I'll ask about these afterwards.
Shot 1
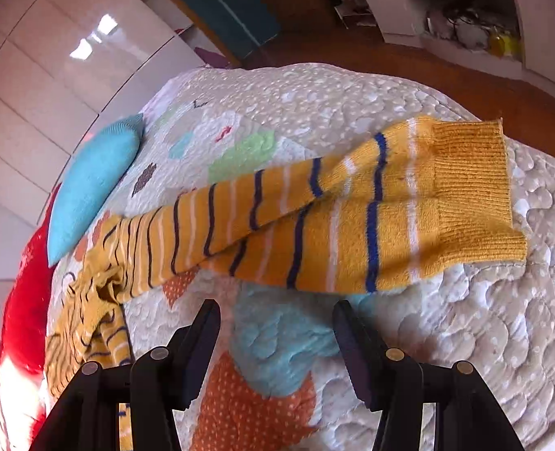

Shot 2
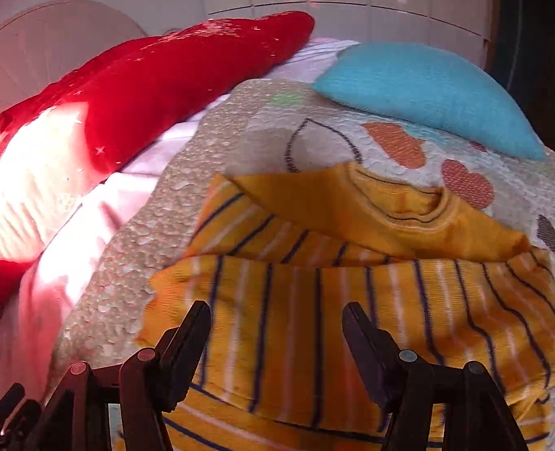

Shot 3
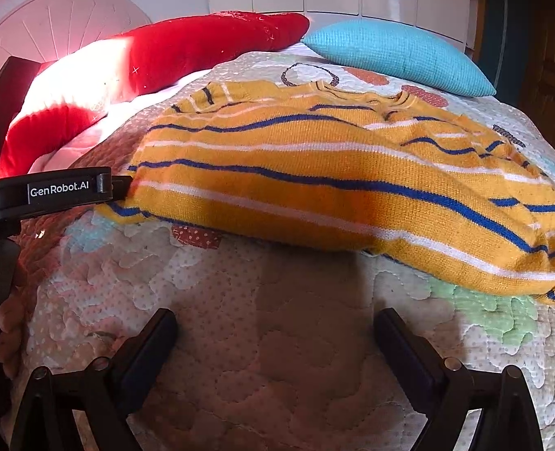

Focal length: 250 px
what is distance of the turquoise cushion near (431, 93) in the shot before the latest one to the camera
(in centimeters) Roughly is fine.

30 centimeters

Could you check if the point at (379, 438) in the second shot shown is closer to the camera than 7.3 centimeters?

No

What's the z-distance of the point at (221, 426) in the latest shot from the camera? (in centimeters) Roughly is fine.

7 centimeters

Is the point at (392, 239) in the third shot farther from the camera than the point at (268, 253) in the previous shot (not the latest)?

No

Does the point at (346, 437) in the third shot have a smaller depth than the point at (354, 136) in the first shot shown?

Yes

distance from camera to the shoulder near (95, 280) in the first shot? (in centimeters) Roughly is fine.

26 centimeters

